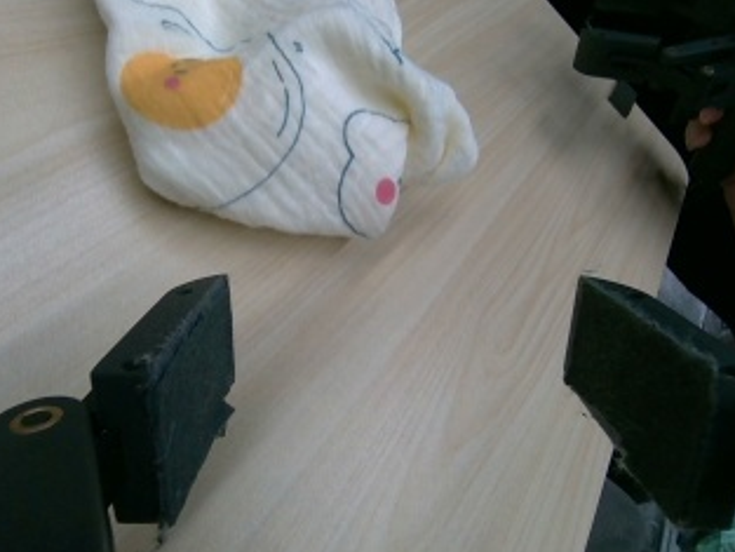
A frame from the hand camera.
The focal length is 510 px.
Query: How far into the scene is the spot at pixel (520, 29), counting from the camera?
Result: 357 millimeters from the camera.
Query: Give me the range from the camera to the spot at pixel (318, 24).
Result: Estimated at 152 millimeters.
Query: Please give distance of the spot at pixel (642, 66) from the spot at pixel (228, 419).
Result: approx 280 millimeters
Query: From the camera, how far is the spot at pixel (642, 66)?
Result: 280 millimeters, roughly.
